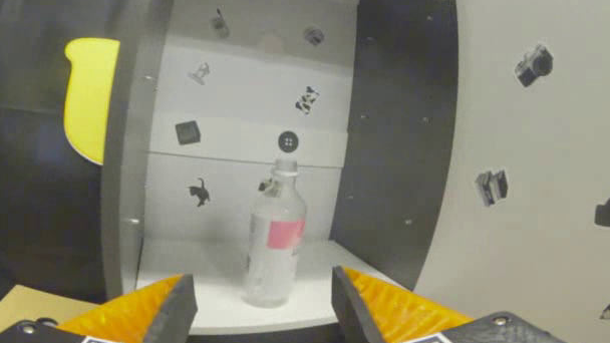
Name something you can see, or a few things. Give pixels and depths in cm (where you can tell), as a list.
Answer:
- open cabinet [144,79]
- pale cabinet door [586,128]
- white shelf [214,311]: 33.0 cm
- clear bottle [274,247]

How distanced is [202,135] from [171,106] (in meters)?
0.076

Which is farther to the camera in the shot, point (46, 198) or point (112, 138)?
point (46, 198)

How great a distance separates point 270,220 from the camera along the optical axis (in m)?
0.340

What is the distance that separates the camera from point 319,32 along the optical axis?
1.820 ft

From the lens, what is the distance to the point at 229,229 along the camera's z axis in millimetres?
555

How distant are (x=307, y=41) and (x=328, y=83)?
0.324ft

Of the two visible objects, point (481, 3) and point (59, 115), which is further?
point (59, 115)

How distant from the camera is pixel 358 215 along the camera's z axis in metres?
0.553

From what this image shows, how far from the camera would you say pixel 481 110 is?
1.082ft

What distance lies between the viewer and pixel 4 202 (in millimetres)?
496

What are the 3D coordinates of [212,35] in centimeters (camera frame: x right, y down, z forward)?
(-15.5, -25.8, 47.9)

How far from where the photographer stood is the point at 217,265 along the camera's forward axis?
45.7cm

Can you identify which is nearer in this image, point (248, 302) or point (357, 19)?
point (248, 302)

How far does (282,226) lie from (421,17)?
0.390 metres

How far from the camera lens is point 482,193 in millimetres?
327

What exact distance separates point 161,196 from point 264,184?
180mm

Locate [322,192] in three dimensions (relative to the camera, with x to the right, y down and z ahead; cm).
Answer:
(3.4, 4.5, 60.9)
